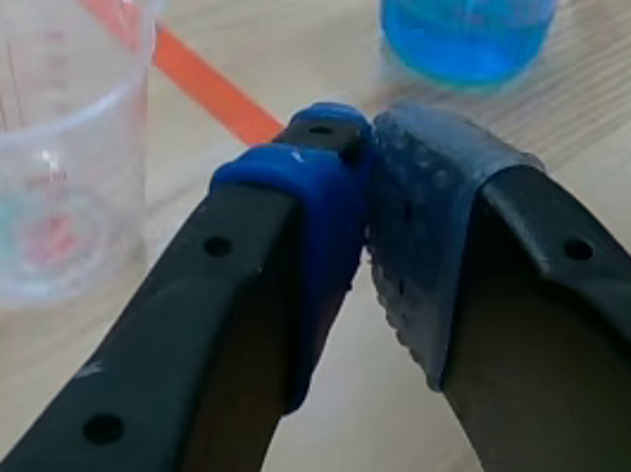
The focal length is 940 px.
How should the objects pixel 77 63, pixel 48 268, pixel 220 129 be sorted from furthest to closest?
pixel 220 129 → pixel 77 63 → pixel 48 268

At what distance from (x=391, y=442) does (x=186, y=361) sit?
0.753 ft

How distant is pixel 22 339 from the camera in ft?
1.005

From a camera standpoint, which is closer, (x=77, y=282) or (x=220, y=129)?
(x=77, y=282)

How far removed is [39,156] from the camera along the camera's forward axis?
25.4 centimetres

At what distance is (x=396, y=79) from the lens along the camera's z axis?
1.374ft

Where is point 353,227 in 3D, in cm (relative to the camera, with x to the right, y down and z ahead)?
(0.4, -0.1, 10.8)

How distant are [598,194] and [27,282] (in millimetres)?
220

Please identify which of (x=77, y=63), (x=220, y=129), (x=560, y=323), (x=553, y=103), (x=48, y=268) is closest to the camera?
(x=560, y=323)

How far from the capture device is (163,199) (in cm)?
35.7

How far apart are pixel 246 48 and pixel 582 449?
0.371 m

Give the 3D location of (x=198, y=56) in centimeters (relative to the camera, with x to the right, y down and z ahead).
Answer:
(-5.4, -8.3, 42.3)

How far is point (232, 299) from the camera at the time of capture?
76mm

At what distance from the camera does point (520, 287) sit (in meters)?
0.084

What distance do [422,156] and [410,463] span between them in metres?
0.200

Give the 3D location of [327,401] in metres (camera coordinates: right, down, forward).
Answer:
(0.003, 0.051, 0.297)

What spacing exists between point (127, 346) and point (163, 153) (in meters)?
0.311

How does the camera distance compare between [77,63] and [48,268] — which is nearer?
[48,268]

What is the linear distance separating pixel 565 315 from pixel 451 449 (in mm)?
221

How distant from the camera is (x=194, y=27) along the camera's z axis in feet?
1.440

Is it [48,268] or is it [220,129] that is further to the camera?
[220,129]

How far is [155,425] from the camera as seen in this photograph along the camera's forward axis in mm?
63

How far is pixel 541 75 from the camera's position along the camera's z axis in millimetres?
430
